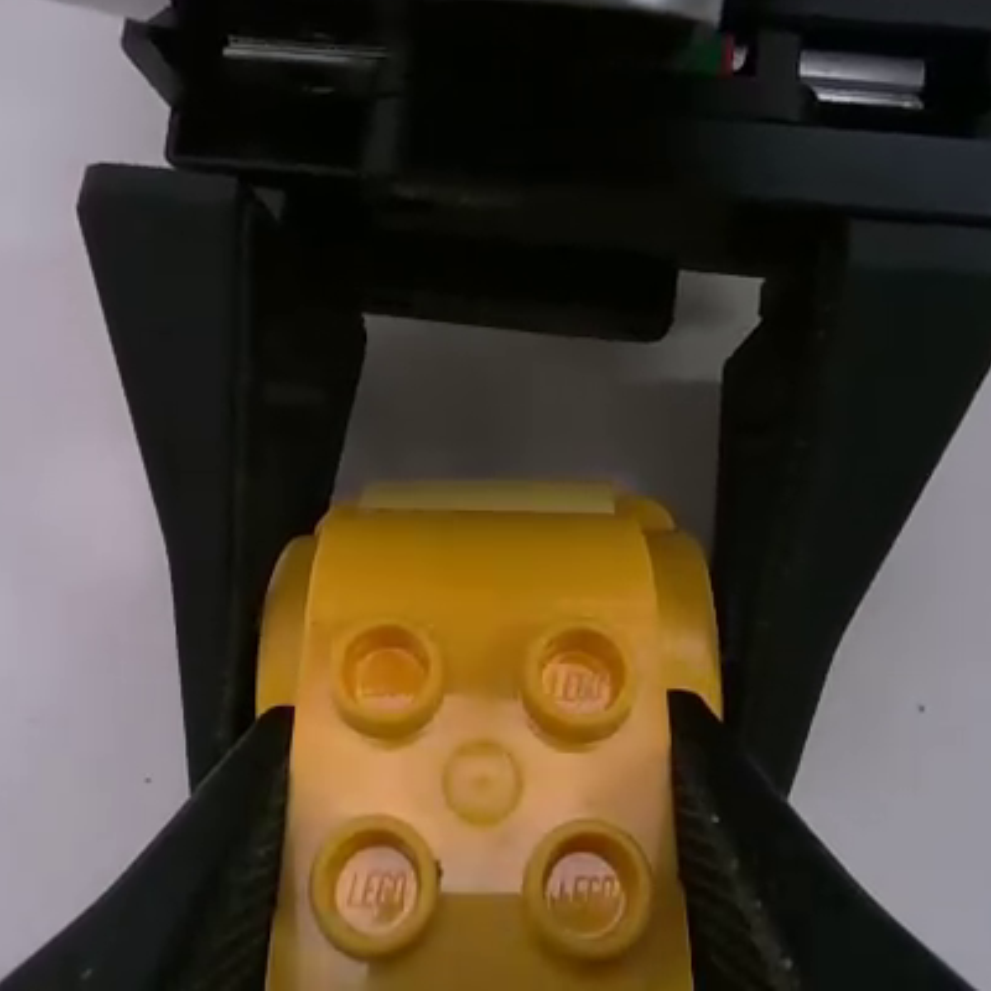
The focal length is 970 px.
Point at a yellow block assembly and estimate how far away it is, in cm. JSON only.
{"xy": [479, 650], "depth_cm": 8.7}
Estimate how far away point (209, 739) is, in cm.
11.5
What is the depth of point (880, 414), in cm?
9.6
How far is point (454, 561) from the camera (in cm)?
9.4
